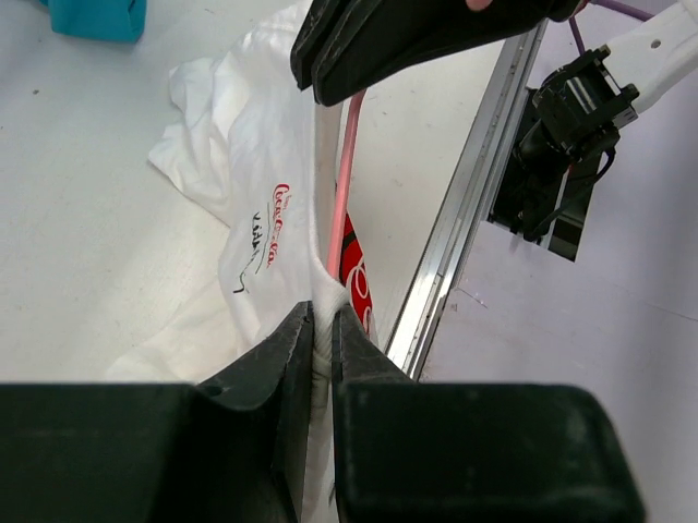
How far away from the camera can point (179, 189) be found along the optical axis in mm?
470

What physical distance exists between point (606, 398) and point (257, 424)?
0.506 meters

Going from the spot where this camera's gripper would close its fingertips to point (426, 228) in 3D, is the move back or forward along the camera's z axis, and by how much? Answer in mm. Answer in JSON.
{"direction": "forward", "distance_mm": 338}

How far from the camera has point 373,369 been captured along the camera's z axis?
0.089m

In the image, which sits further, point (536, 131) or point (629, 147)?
point (629, 147)

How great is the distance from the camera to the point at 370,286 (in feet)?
1.512

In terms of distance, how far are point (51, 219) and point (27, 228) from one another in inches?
0.96

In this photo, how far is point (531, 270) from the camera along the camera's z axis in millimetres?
486

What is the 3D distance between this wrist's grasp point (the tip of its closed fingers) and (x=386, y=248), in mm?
332

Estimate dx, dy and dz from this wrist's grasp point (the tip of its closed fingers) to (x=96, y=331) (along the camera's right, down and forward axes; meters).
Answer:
(-0.236, 0.049, 0.270)

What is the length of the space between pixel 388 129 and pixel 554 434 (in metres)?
0.522

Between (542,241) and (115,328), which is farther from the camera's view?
(542,241)

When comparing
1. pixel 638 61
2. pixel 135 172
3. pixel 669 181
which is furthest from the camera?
pixel 669 181

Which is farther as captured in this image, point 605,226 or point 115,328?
point 605,226

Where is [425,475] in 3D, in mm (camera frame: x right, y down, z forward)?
(6, 15, 30)

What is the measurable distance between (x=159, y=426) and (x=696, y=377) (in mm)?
612

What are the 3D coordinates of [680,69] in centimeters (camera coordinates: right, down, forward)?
(28.3, -16.4, 35.3)

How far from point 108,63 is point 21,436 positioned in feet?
1.952

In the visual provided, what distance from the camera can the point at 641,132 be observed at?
0.561m

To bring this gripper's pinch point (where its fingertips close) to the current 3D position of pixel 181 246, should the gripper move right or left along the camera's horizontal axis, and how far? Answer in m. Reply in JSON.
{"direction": "left", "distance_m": 0.163}

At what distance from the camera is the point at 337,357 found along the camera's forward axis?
0.321 ft

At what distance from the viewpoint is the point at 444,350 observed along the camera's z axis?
1.467 feet

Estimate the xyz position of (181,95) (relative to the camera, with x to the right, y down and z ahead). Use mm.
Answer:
(-188, -201, 503)

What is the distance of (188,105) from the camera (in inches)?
19.52

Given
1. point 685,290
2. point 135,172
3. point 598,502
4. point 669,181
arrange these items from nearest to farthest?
point 598,502
point 135,172
point 685,290
point 669,181

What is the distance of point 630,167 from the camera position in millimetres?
545

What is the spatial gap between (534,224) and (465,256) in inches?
3.76
